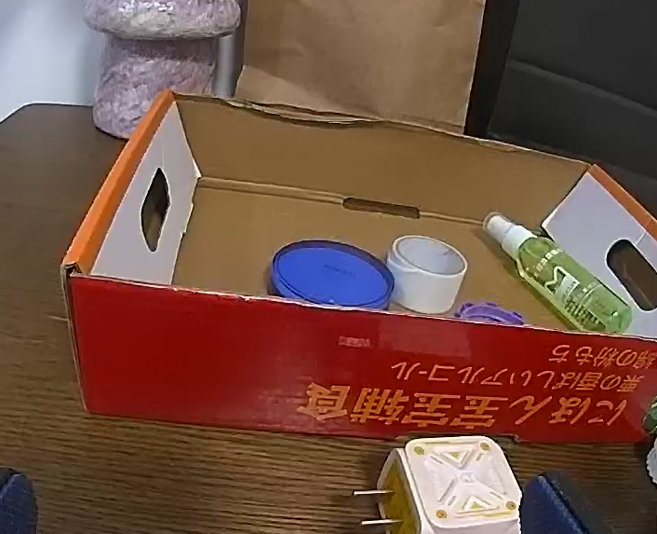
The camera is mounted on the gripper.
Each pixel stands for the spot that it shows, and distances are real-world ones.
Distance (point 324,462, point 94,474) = 0.09m
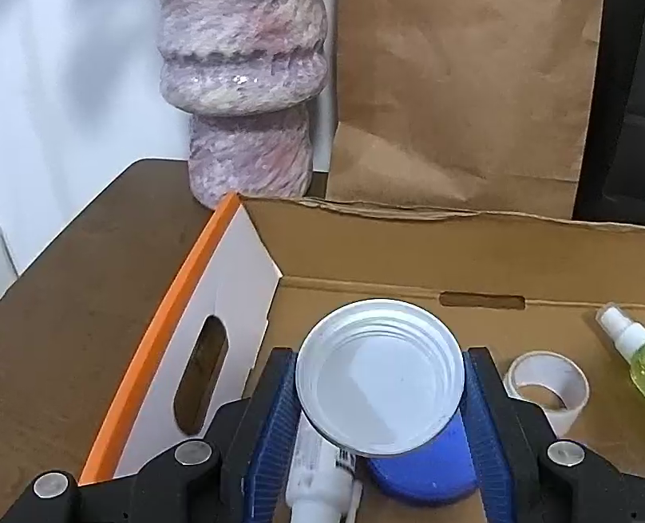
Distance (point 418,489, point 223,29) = 0.28m
